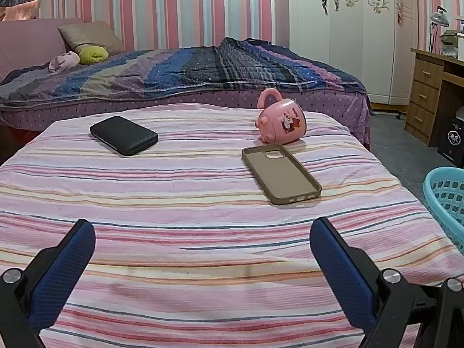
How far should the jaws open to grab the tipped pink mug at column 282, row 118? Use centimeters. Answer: 8.6
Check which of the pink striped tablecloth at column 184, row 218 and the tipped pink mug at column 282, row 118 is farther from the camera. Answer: tipped pink mug
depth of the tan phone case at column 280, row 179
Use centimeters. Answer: 35.8
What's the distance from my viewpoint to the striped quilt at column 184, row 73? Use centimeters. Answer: 111.1
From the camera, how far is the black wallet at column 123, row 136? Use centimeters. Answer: 49.5
